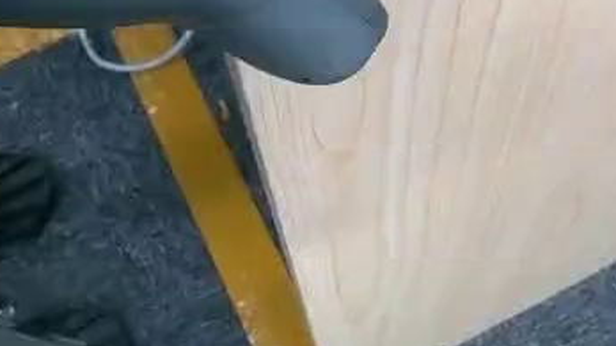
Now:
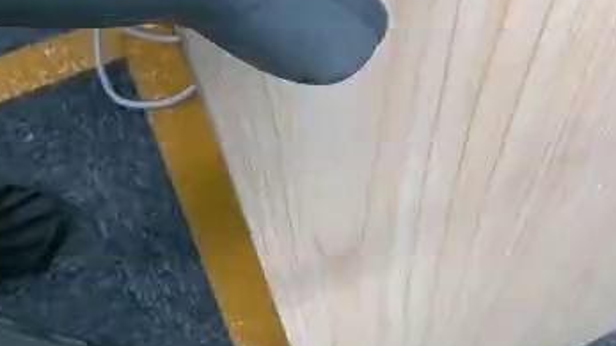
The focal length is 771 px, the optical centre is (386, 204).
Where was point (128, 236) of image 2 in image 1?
[120, 198]
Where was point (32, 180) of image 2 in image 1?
[21, 146]
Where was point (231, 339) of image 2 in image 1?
[228, 294]
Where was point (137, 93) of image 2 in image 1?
[121, 56]
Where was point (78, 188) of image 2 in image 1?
[68, 154]
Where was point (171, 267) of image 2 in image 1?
[164, 226]
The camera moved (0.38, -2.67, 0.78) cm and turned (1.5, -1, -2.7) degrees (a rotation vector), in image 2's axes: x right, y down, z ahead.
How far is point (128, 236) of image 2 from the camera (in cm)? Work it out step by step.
In image 1: (120, 198)
Lens distortion: small
Without the rotation = (120, 198) rotated by (-1.5, 1, 2.7) degrees = (135, 206)
Shift in y = 206 − 236 = -30 px
Pixels from centre = 206 − 204 = 2 px
Depth = (focal length × move down − pixels from centre × move ahead) ÷ shift = (771 × (-2.67) − 2 × 0.78) ÷ (-30) = (-2058.57 − 1.56) ÷ (-30) = -2060.13 ÷ (-30) = 68.7 cm
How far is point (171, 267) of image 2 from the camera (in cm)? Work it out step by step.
In image 1: (164, 226)
Lens distortion: small
Without the rotation = (164, 226) rotated by (-1.5, 1, 2.7) degrees = (177, 236)
Shift in y = 236 − 267 = -31 px
Pixels from centre = 236 − 204 = 32 px
Depth = (focal length × move down − pixels from centre × move ahead) ÷ shift = (771 × (-2.67) − 32 × 0.78) ÷ (-31) = (-2058.57 − 24.96) ÷ (-31) = -2083.53 ÷ (-31) = 67.2 cm
